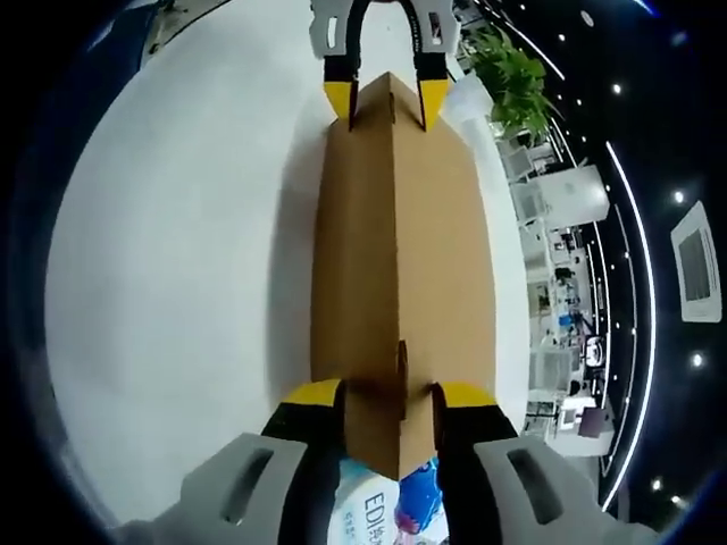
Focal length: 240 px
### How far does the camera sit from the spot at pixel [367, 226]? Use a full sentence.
The photo places the spot at pixel [367, 226] at a depth of 130 mm.

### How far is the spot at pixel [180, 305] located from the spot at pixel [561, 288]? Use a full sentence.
The spot at pixel [180, 305] and the spot at pixel [561, 288] sit about 5981 mm from each other.

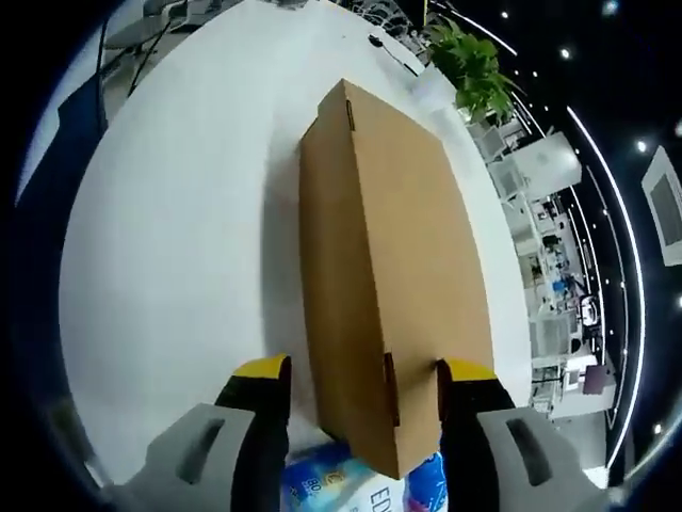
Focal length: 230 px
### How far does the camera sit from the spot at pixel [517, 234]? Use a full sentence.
The photo places the spot at pixel [517, 234] at a depth of 2627 mm.

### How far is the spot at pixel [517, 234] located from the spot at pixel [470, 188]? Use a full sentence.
The spot at pixel [517, 234] and the spot at pixel [470, 188] sit about 2877 mm from each other.

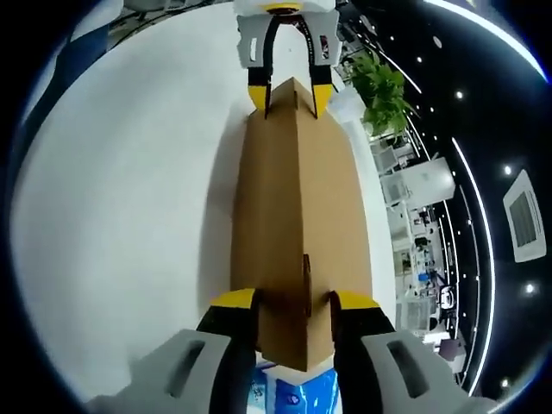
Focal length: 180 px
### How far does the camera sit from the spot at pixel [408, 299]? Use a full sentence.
The photo places the spot at pixel [408, 299] at a depth of 1600 mm.

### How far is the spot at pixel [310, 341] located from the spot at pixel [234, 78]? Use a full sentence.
The spot at pixel [310, 341] and the spot at pixel [234, 78] sit about 351 mm from each other.

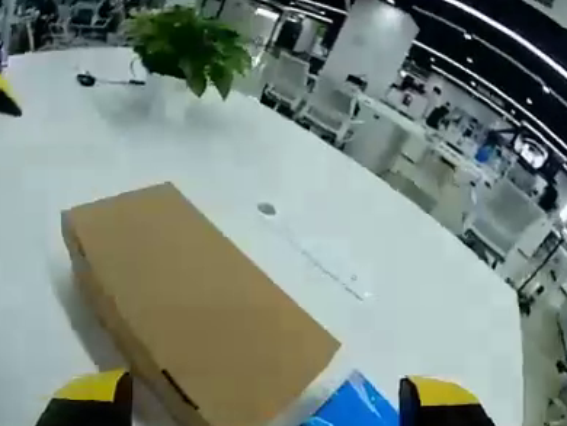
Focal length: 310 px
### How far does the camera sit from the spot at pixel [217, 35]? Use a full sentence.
The photo places the spot at pixel [217, 35] at a depth of 690 mm.

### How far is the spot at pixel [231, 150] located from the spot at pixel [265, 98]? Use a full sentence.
The spot at pixel [231, 150] and the spot at pixel [265, 98] sit about 3186 mm from each other.

